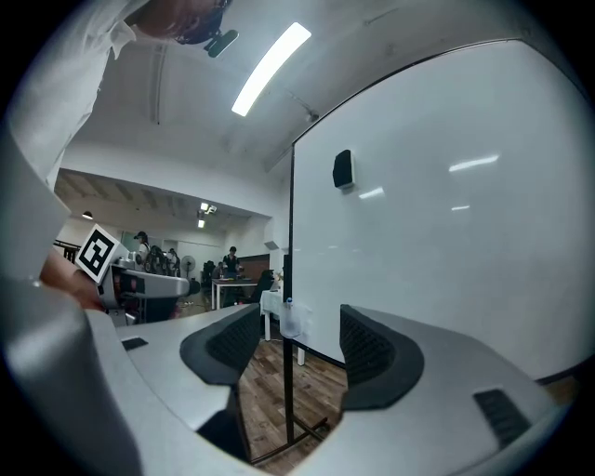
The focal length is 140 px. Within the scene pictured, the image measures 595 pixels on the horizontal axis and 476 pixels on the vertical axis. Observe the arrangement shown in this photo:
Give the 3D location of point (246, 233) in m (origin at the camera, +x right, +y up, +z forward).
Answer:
(-1.710, 0.123, 4.421)

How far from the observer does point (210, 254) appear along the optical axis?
550.2 cm

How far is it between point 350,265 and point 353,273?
0.076 ft

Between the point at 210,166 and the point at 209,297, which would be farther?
the point at 209,297

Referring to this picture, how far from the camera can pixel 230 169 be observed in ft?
8.049

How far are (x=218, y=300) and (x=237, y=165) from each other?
278.4cm

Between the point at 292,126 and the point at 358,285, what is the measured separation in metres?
2.533

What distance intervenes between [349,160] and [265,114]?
223.7cm

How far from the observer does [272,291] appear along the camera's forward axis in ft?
6.260

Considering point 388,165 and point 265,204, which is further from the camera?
point 265,204

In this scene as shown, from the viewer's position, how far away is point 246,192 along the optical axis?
2.627 m

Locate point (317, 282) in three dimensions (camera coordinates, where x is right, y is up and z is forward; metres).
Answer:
(0.055, -0.135, 0.414)

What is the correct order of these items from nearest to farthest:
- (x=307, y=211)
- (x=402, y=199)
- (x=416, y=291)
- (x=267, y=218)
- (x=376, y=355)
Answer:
(x=376, y=355) < (x=416, y=291) < (x=402, y=199) < (x=307, y=211) < (x=267, y=218)

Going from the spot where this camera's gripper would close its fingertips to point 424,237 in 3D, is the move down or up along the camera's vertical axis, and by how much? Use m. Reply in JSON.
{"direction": "up", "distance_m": 0.053}

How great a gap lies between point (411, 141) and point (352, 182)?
0.612ft

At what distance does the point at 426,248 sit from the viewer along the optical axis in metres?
0.220

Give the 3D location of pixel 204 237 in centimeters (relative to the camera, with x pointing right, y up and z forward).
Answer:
(-412.0, 0.3, 541.7)

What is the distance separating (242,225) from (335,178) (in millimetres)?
4997

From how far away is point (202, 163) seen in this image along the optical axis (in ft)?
6.990

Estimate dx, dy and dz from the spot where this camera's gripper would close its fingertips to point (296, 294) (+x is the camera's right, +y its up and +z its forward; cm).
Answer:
(-0.4, -14.7, 37.0)

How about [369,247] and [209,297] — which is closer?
[369,247]

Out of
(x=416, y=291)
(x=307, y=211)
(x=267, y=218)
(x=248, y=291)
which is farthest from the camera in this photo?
(x=248, y=291)

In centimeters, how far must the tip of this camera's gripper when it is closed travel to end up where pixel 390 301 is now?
26.5

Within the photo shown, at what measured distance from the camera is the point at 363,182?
34.4 cm

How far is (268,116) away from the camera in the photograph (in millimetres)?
1746

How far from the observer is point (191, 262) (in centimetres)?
503.4

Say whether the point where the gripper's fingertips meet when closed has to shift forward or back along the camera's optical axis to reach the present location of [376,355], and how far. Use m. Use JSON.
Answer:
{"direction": "back", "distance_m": 0.054}
